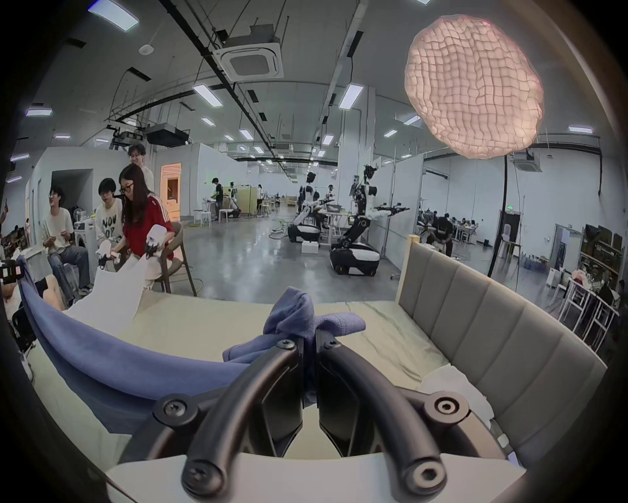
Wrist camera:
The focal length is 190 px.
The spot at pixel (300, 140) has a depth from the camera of 6.95 m.
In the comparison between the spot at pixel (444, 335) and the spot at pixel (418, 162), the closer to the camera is the spot at pixel (444, 335).
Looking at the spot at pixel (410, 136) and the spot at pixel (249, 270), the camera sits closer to the spot at pixel (249, 270).
